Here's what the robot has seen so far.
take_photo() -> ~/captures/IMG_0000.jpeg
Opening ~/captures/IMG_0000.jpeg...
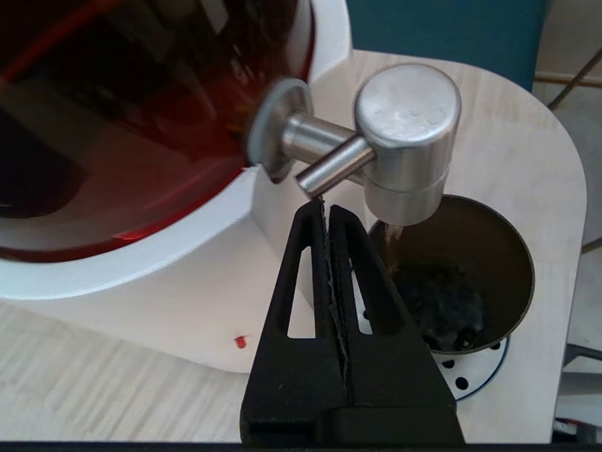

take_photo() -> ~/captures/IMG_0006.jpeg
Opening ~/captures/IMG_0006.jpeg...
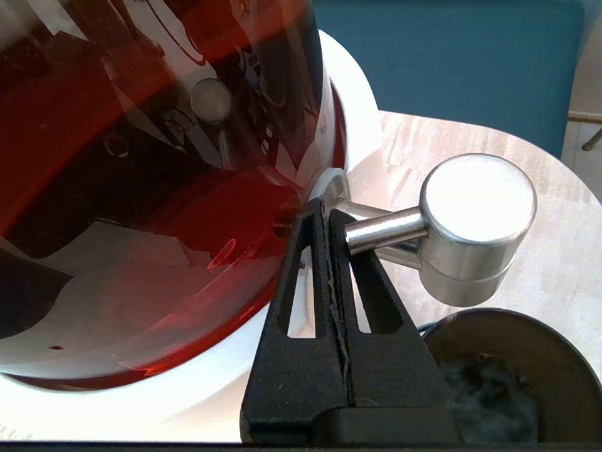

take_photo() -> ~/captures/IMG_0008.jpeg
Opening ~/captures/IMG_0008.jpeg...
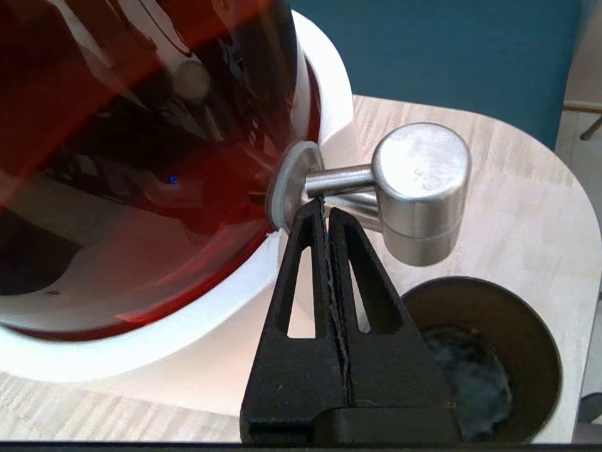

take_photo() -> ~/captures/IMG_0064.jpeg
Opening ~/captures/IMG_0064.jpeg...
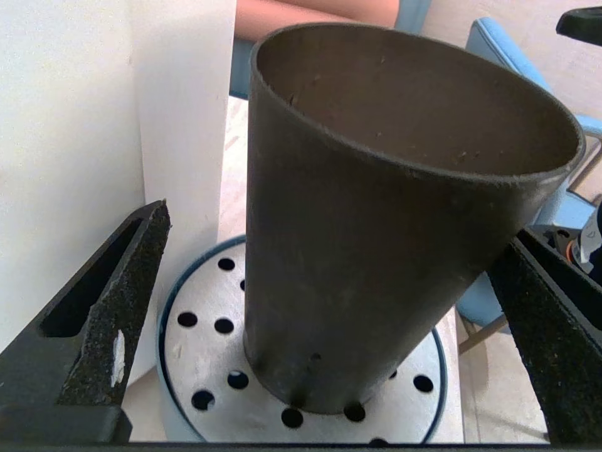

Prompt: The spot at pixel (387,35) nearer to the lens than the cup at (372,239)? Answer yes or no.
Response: no

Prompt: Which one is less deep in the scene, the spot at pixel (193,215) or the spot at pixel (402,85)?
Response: That's the spot at pixel (402,85).

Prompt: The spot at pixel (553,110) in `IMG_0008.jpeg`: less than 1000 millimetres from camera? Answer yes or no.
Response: yes

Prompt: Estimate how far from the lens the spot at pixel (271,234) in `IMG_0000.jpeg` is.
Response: 152 millimetres.

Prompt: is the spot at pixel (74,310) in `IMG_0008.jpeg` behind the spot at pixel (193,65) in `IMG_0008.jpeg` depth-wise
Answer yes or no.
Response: yes

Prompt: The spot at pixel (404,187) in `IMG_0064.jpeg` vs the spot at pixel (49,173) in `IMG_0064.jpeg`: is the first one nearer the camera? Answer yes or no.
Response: yes

